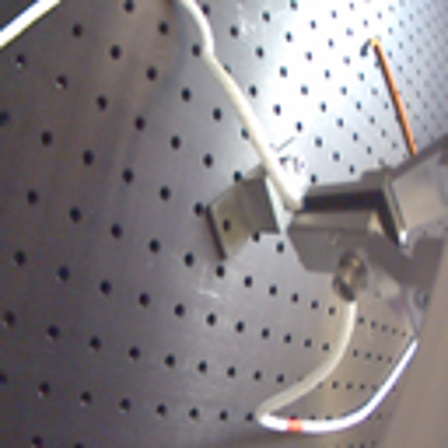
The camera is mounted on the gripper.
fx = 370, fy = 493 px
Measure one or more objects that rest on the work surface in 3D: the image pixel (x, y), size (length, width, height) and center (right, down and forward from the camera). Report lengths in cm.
metal bracket: [250, 208]; [3.7, 3.0, 2.9]; [1.5, -0.3, 23.5] cm

